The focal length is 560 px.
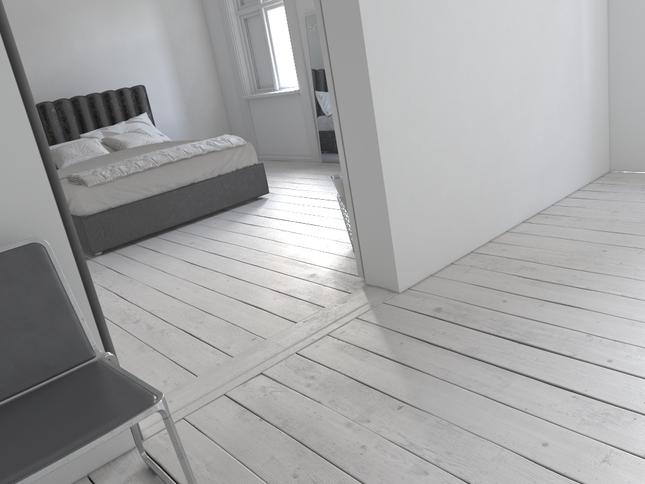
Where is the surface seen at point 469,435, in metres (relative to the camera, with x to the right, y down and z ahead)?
(0.43, 0.57, 1.64)

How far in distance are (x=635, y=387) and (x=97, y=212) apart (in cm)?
362

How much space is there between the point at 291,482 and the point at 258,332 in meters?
1.00

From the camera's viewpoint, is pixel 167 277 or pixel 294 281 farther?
pixel 167 277

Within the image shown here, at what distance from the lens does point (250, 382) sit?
2.13 meters

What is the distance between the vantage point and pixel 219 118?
7.49 meters

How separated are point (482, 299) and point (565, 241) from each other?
769 millimetres

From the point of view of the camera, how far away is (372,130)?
96.1 inches

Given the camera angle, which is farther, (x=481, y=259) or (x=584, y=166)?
(x=584, y=166)

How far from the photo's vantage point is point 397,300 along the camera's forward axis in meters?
2.58

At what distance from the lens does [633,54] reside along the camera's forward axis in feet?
11.9

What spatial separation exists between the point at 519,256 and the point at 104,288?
2436mm

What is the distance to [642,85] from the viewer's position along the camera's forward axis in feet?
12.0

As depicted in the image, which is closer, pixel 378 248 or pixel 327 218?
pixel 378 248

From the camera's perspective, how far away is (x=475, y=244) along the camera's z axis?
3.02 metres

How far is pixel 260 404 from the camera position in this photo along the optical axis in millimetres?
1975

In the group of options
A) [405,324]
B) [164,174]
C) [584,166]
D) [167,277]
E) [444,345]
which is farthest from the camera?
[164,174]

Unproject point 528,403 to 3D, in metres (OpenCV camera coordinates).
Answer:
(0.64, 0.51, 1.74)

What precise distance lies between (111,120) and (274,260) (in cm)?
363

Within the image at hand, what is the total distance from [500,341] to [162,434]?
1.27 m

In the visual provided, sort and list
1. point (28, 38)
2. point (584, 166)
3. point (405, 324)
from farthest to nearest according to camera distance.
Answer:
point (28, 38)
point (584, 166)
point (405, 324)

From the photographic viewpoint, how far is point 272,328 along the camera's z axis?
254 cm

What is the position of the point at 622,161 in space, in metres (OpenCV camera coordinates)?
(2.10, -0.55, 3.92)
